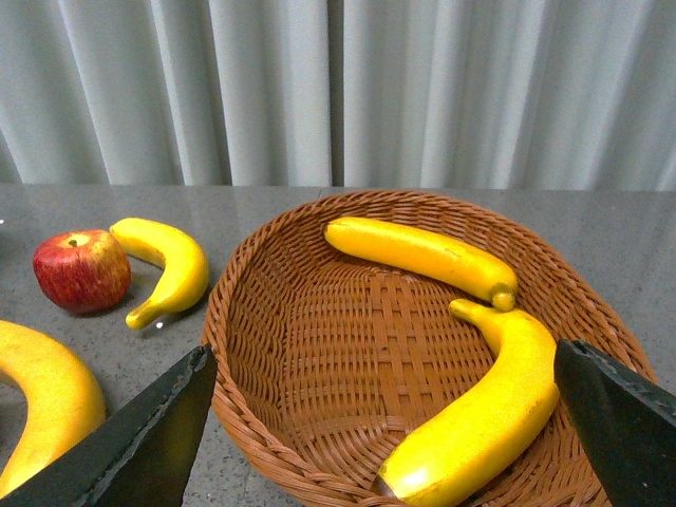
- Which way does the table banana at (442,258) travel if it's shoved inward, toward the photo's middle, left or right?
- Left.
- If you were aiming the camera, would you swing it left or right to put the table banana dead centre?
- Right.
